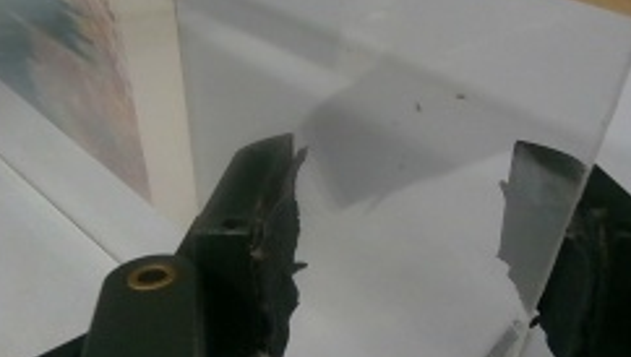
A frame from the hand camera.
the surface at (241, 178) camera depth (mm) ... 87
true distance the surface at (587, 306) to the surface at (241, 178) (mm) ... 52
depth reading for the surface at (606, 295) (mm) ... 71
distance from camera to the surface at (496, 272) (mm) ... 80
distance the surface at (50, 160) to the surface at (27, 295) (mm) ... 75
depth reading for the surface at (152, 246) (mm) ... 234
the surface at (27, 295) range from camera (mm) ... 226
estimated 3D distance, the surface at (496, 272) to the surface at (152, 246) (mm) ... 179
